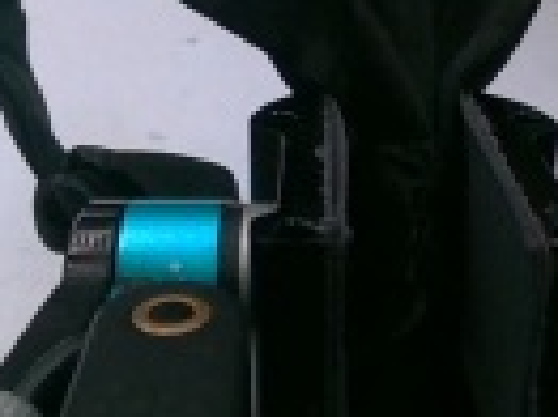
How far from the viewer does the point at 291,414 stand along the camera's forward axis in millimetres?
85

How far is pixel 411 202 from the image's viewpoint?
0.302ft

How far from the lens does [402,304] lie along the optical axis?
3.66 inches

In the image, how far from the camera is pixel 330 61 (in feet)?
0.319

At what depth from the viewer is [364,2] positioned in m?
0.097

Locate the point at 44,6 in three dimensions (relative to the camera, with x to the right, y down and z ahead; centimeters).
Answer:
(-8.3, -7.2, 32.4)

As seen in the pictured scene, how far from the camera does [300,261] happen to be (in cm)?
8.0

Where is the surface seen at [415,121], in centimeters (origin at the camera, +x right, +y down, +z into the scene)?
(1.4, -0.9, 9.4)

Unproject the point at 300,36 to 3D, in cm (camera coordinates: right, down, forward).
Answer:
(0.2, -1.8, 9.7)

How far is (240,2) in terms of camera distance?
0.098 metres

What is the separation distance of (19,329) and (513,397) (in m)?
0.189

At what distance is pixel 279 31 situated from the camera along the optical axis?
98mm

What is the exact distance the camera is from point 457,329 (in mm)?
96
